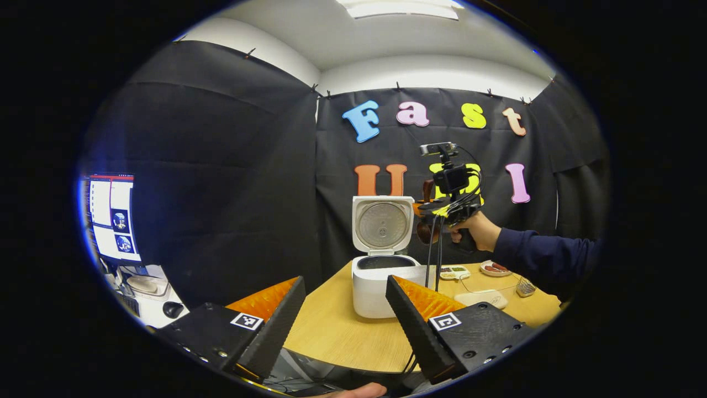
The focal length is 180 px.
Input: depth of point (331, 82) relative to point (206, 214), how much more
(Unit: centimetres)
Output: 119 centimeters
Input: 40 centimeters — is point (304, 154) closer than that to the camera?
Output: no
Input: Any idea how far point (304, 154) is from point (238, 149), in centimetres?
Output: 43 centimeters
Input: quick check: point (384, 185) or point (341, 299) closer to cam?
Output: point (341, 299)
